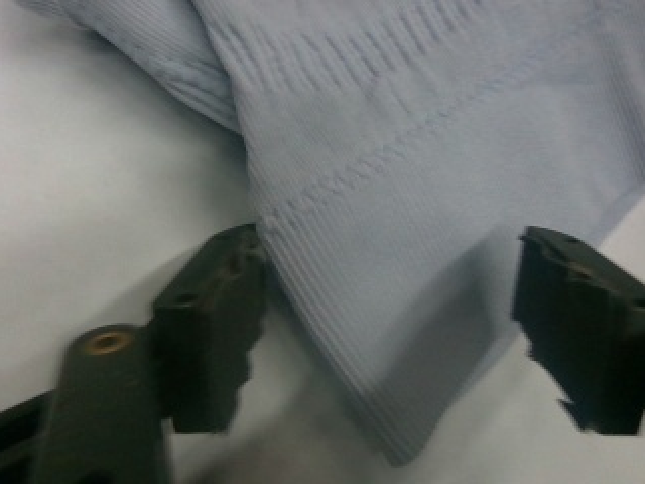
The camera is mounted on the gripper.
<question>What's the depth to the spot at [456, 446]?</question>
<answer>Around 4.2 in</answer>
<question>Tell me how far into the scene the spot at [182, 357] sits, measured from the camera.</question>
<answer>Around 2.6 in</answer>
<question>Which would the camera see as farther away: the spot at [637, 331] or the spot at [510, 243]?</question>
<answer>The spot at [510, 243]</answer>
<question>Is the camera more than 6 in away from the spot at [615, 364]? Reply YES or NO.</question>
<answer>NO</answer>
<question>How far are the spot at [510, 243] and the spot at [456, 446] from each other?</question>
<answer>Around 2.1 in</answer>
<question>Could you tell me how far apart the spot at [547, 351] and the spot at [615, 364] really are?</question>
<answer>Around 0.7 in</answer>
<question>From this vantage point, how far off is the spot at [547, 351]?</question>
<answer>Around 3.2 in</answer>
